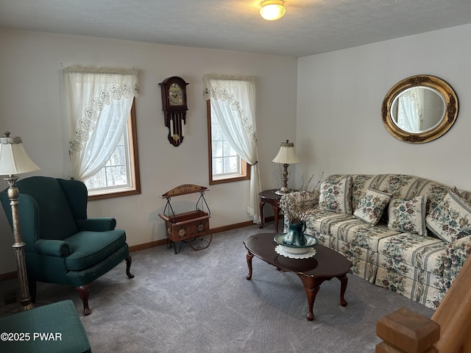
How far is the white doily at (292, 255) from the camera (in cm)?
296.9
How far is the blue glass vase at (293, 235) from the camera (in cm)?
296.9
